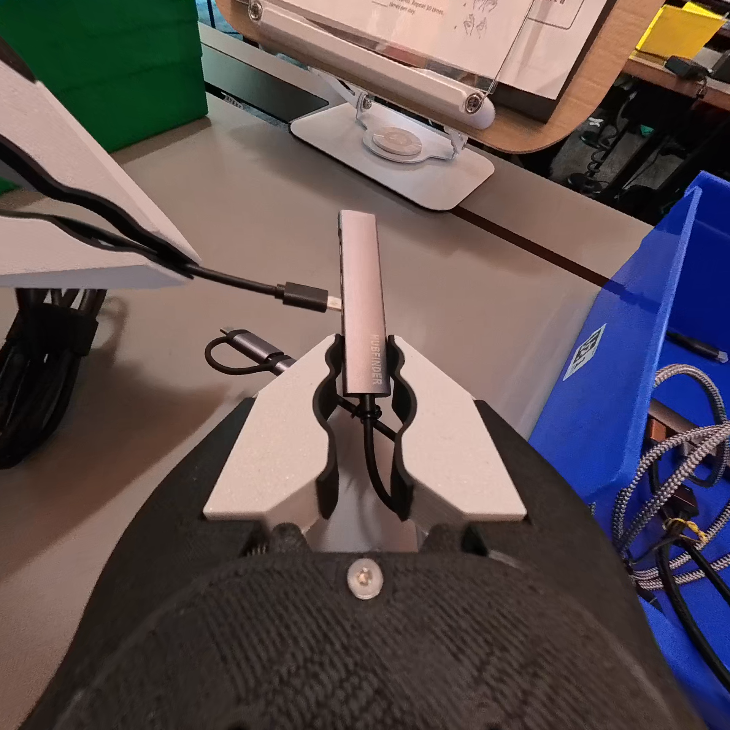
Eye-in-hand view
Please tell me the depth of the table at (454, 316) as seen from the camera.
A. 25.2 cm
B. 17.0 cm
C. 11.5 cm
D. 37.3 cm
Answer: A
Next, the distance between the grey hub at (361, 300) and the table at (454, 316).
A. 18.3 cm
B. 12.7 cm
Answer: B
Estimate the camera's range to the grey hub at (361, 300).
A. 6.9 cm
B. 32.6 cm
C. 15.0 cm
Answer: C
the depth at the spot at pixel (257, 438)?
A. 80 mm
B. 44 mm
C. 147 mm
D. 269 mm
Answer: A
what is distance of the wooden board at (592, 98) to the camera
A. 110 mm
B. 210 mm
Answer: B
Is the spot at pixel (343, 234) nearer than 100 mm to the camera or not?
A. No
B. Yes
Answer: A
